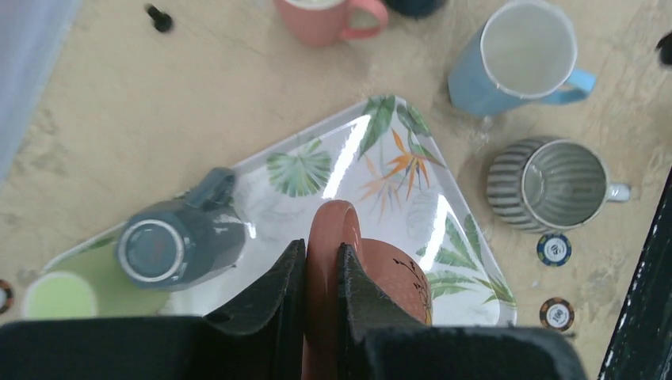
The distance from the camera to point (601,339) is 39.2 centimeters.
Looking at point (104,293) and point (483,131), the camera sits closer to point (104,293).
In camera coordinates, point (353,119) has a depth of 37.7 centimeters.
